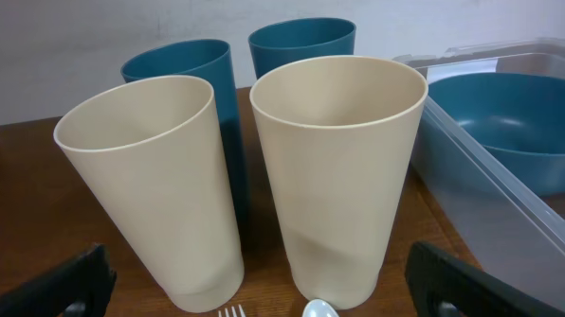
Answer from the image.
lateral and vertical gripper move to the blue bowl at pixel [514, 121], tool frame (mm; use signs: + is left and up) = [-302, -58]
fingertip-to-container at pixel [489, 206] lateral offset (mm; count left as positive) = -150
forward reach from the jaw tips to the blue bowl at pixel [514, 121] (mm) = 274
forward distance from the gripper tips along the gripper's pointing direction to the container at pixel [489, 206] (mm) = 94
